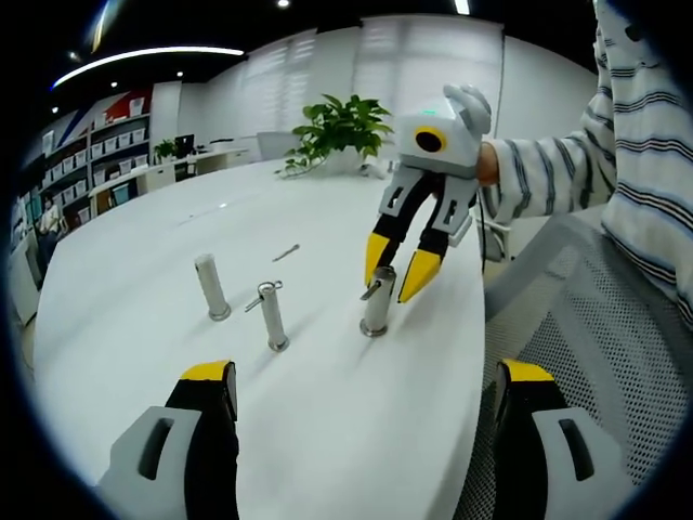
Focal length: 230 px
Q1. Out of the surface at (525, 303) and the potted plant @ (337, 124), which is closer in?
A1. The surface at (525, 303).

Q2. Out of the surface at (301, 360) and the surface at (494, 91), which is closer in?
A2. The surface at (301, 360).

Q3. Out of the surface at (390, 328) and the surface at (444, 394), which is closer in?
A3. The surface at (444, 394).

